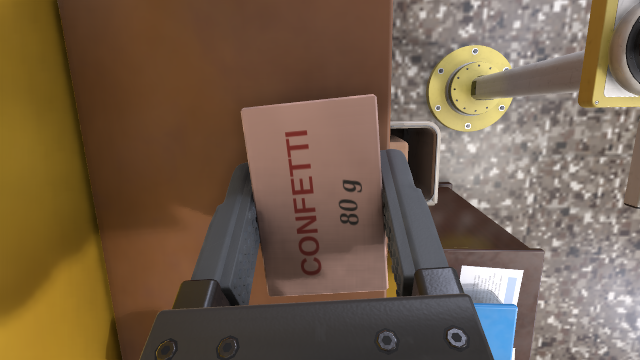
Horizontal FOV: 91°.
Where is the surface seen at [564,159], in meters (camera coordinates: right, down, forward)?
(1.111, -0.093, 1.444)

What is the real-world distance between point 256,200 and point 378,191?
4.2 cm

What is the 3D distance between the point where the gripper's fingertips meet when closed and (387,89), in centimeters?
5.5

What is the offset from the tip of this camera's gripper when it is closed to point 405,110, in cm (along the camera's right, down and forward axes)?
(39.1, -31.5, 132.4)

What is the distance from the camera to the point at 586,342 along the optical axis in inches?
63.96

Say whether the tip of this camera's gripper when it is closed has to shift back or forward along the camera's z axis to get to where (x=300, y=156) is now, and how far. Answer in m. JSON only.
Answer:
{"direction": "back", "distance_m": 0.023}

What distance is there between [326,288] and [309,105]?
6.6 cm

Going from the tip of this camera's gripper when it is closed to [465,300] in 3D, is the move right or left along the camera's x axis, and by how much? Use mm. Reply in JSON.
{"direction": "right", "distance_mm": 30}

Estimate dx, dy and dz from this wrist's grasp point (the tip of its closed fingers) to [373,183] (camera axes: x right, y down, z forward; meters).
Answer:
(0.018, 0.005, -0.023)

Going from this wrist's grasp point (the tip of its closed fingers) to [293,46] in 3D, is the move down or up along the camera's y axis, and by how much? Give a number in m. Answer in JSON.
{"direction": "up", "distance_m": 0.060}

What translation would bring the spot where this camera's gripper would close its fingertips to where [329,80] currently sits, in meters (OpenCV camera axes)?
(0.005, -0.044, 0.022)

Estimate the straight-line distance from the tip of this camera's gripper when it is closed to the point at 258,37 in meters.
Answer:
0.073

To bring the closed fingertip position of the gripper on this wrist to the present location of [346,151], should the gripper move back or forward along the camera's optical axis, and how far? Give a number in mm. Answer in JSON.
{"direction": "back", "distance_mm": 25}

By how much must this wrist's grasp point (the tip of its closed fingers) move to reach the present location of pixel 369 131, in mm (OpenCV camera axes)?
(16, -12, -27)

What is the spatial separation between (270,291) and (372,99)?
0.078 meters

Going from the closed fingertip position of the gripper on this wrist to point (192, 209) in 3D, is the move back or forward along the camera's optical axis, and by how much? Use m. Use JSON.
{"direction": "forward", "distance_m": 0.042}

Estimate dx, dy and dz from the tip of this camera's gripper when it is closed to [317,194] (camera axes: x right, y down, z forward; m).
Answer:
(-0.001, 0.008, -0.021)

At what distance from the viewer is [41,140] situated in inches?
5.87

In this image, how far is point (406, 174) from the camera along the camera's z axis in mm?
110

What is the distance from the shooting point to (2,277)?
0.432 ft
